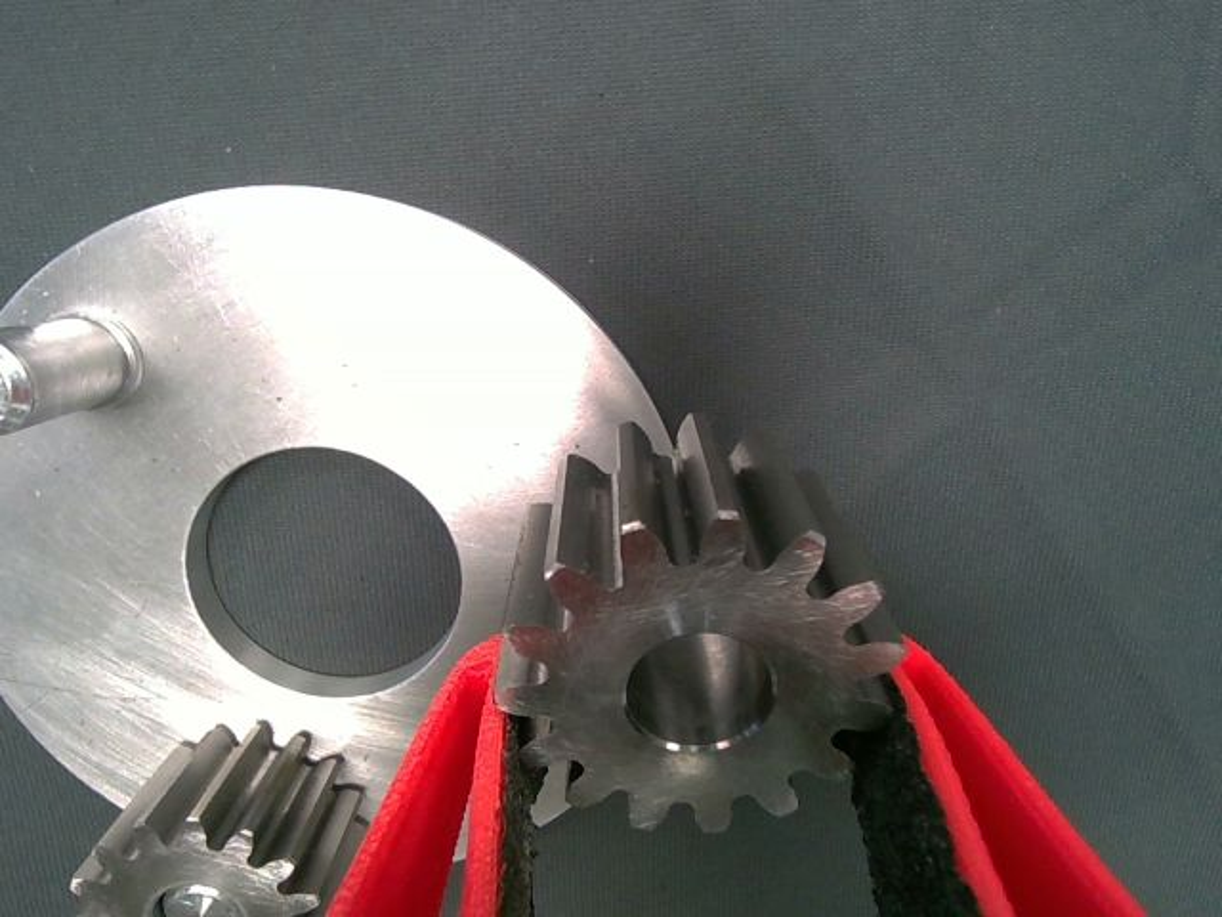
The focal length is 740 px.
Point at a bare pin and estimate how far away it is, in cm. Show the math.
Position in the image: (67, 363)
Edges: (56, 318), (74, 412)
Size in pixels = sqrt((74 - 56)^2 + (412 - 318)^2) = 96 px
Physical size ≈ 1.4 cm
Depth = focal length * physical size / size in pixels = 740 * 1.4 / 96 = 10.8 cm
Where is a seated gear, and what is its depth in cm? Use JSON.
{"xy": [220, 843], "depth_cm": 12.1}
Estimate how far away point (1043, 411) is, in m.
0.138
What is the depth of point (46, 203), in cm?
12.0
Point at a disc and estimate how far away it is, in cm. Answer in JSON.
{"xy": [287, 344], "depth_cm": 12.1}
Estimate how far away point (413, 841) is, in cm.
6.5
